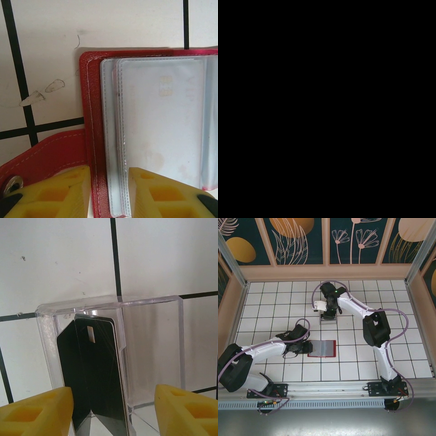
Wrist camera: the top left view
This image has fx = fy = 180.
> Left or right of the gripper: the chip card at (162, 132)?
Right
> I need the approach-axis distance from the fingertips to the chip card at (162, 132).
~24 millimeters
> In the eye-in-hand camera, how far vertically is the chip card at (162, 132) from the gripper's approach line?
Up: 11 millimeters
